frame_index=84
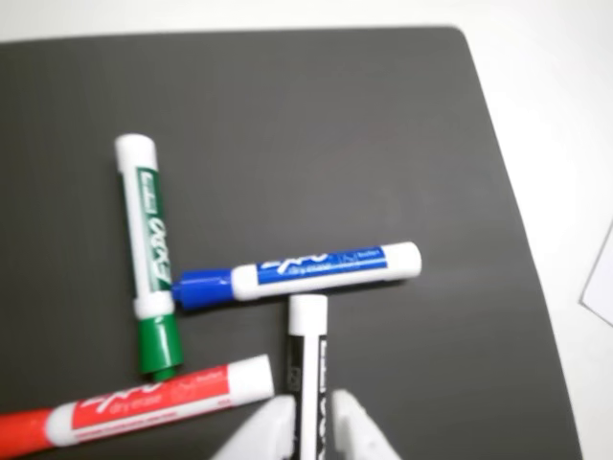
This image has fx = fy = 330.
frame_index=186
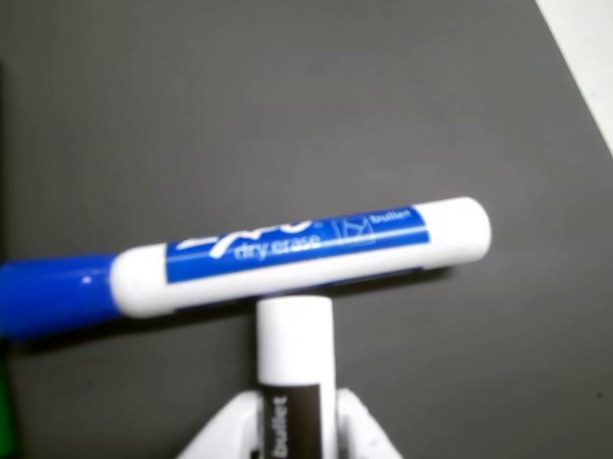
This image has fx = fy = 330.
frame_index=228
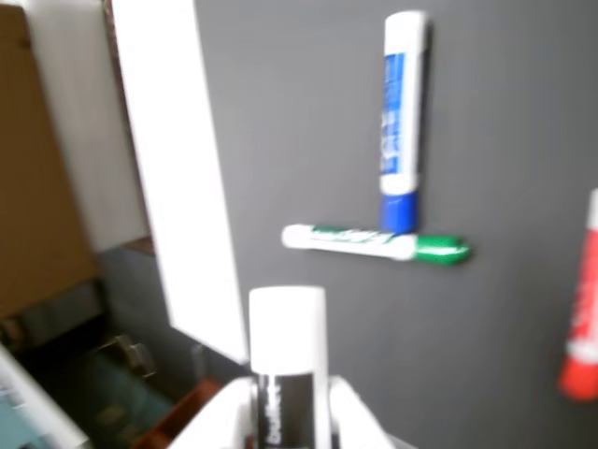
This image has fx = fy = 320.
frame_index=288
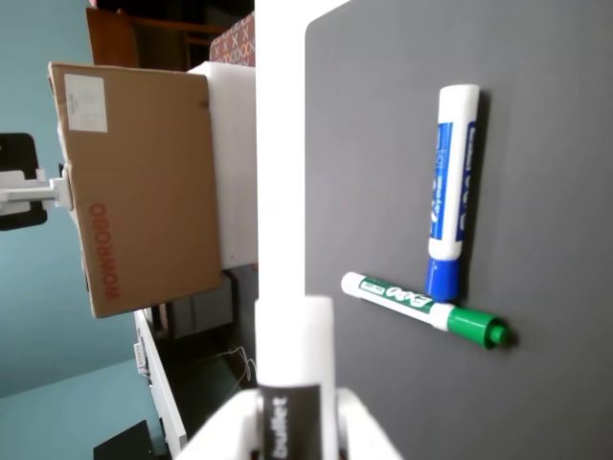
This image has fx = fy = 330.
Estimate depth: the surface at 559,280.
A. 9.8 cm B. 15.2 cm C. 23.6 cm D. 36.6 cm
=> B.
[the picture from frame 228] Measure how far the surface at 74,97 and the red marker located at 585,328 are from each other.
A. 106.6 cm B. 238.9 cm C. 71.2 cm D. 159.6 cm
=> C.
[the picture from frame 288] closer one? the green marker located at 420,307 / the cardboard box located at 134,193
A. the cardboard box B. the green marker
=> B.
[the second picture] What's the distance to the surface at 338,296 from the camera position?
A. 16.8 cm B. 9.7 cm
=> B.
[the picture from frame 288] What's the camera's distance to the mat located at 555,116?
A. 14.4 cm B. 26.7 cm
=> A.
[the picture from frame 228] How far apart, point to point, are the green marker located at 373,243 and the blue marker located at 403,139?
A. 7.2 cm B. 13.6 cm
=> A.
